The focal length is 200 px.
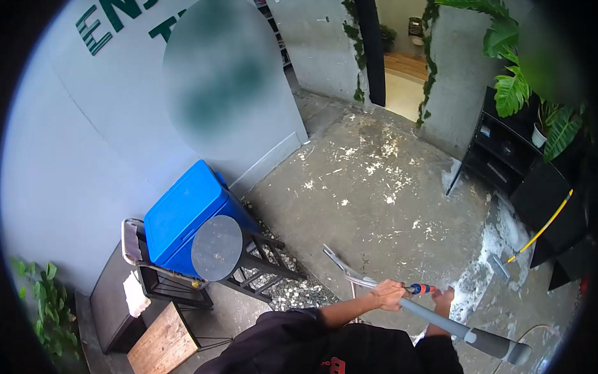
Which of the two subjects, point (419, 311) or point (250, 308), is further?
point (250, 308)

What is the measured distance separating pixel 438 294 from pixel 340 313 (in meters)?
0.458

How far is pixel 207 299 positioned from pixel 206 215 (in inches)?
37.52

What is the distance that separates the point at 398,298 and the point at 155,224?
1372 millimetres

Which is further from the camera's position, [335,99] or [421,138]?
[335,99]

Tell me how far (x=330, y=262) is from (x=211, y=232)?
843mm

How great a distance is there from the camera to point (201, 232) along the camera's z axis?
0.873 meters

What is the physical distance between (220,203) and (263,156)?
2.762ft

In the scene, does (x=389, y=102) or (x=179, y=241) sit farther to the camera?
(x=389, y=102)

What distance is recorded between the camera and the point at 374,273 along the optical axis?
1.192 meters

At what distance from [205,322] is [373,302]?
162.1cm

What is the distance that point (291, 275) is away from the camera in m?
1.216

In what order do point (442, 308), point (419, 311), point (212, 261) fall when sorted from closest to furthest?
point (419, 311) → point (442, 308) → point (212, 261)

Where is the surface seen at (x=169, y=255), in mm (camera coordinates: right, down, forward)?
(-788, 407, 949)

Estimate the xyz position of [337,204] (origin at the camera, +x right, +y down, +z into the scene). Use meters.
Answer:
(0.308, 0.144, 1.567)

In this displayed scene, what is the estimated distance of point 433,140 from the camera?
1.510 m

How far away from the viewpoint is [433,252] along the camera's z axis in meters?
1.112

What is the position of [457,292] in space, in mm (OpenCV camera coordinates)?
(1101, 723, 869)

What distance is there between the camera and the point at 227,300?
131.9 cm

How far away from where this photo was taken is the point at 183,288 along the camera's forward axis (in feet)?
5.015

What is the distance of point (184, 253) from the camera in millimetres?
1021

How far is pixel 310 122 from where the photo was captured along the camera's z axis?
2.222 m

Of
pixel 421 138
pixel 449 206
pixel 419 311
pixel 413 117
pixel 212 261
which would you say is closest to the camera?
pixel 419 311
